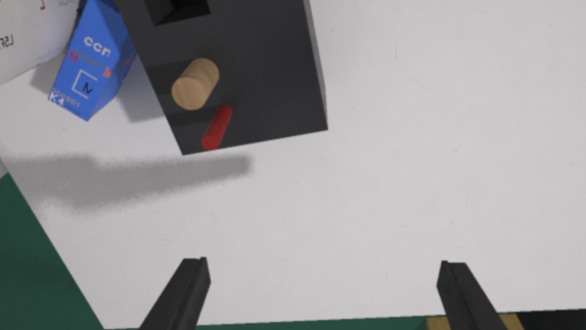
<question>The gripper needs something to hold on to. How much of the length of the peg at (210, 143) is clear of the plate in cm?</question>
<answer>3.0</answer>
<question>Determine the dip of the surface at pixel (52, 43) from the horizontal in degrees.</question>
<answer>90</answer>
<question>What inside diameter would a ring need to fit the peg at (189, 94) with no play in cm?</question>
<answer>1.3</answer>
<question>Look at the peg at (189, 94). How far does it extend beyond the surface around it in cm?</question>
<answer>2.4</answer>
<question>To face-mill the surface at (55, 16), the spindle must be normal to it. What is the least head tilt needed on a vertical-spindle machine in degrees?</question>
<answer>90</answer>
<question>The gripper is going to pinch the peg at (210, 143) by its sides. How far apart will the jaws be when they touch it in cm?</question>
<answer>0.7</answer>
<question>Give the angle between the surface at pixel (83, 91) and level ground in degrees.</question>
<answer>0</answer>
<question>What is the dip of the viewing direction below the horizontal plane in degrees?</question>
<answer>58</answer>
